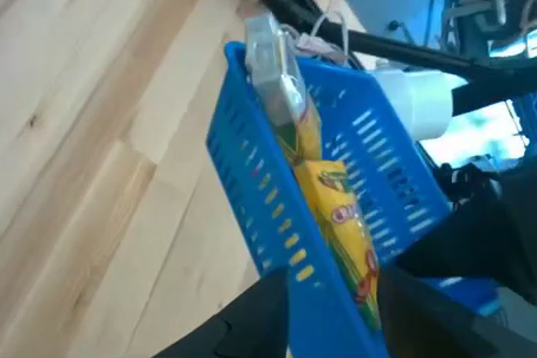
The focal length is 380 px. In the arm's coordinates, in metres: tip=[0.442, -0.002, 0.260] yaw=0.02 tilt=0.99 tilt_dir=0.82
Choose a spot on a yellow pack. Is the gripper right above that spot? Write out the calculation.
Yellow pack: pixel (338, 229)
Going straight down, the gripper lands at: (57, 312)
Offset right in the image ≈ 0.052 m
Offset up in the image ≈ 0.033 m
Image right, in the arm's axes = (cos(yaw), sin(yaw)) = (cos(0.02), sin(0.02)) = (1.000, 0.020)
Image up, in the arm's axes = (-sin(yaw), cos(yaw)) = (-0.020, 1.000)
Move = offset right × image right + offset up × image up = 0.052 × (1.000, 0.020) + 0.033 × (-0.020, 1.000) = (0.051, 0.034) m
New position = tip + move = (0.442, -0.002) + (0.051, 0.034) = (0.493, 0.032) m
Distance to move = √(0.051² + 0.034²) = 0.061 m
Lined up (within 0.02 m)? 0.061 ≥ 0.02, so no
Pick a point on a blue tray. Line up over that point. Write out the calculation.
Blue tray: pixel (327, 287)
Going straight down, the gripper lands at: (57, 312)
Offset right in the image ≈ 0.027 m
Offset up in the image ≈ 0.002 m
Image right, in the arm's axes = (cos(yaw), sin(yaw)) = (cos(0.02), sin(0.02)) = (1.000, 0.020)
Image up, in the arm's axes = (-sin(yaw), cos(yaw)) = (-0.020, 1.000)
Move = offset right × image right + offset up × image up = 0.027 × (1.000, 0.020) + 0.002 × (-0.020, 1.000) = (0.027, 0.003) m
New position = tip + move = (0.442, -0.002) + (0.027, 0.003) = (0.469, 0.001) m
Distance to move = √(0.027² + 0.003²) = 0.027 m
Lined up already (within 0.02 m)? 0.027 ≥ 0.02, so no
